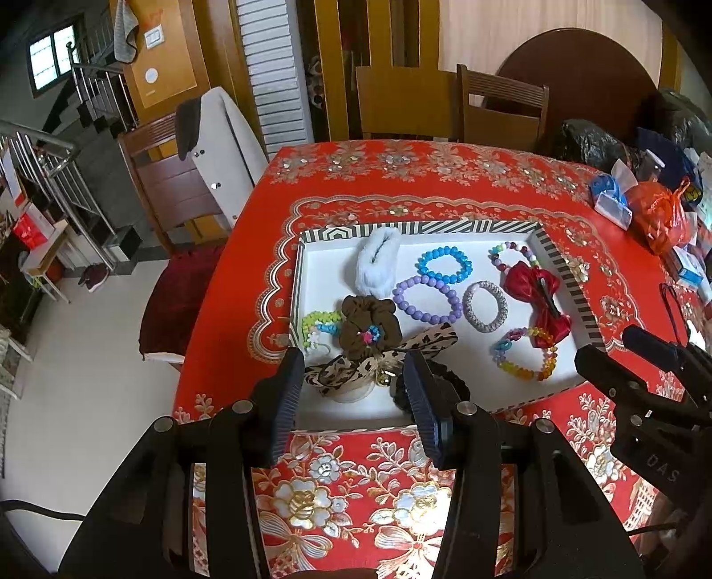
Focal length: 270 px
The additional distance from the camera to the spot at pixel (446, 190), beyond the spot at pixel (213, 428), is 35.7 cm.
The camera is separated from the spot at pixel (549, 222) by 37.1 cm.
The distance between the camera and the spot at pixel (213, 354) comes out to 26.9 cm.
Along the camera's viewing axis, the spot at pixel (306, 522) is 16.8 cm out.
